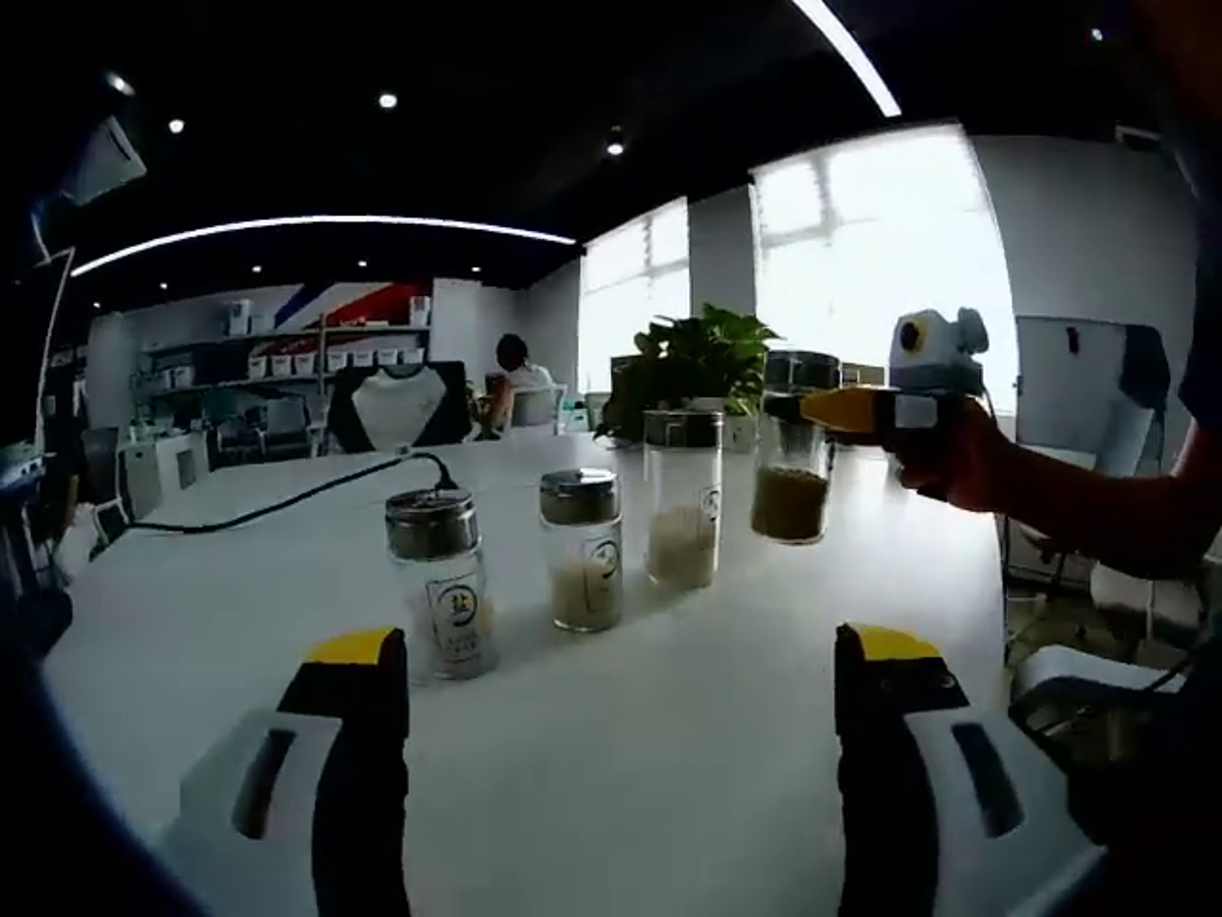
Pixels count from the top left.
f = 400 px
Check which of the potted plant and the outer jar at (x=680, y=438) is farther from the camera.
potted plant
In this picture, how far from the camera is the seasoning bottle at (x=579, y=501) in centimeters?
20.4
Planning a pinch grasp: is the outer jar at (x=680, y=438) narrower than the 2 cm finger gap?
No.
The outer jar at (x=680, y=438), length end to end in centimeters?
12.0
